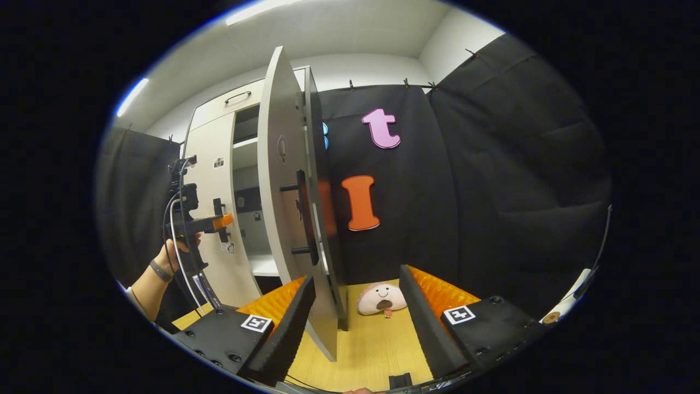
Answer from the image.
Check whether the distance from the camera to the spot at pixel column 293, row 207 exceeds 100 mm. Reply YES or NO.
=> YES
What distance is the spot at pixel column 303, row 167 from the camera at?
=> ~269 mm
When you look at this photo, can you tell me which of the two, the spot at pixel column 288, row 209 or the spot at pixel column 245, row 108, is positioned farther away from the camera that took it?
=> the spot at pixel column 245, row 108
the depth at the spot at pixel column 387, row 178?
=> ~557 mm
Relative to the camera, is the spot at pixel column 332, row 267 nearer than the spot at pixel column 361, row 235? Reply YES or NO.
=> YES
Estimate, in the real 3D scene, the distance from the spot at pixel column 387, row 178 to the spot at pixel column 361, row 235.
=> ~232 mm
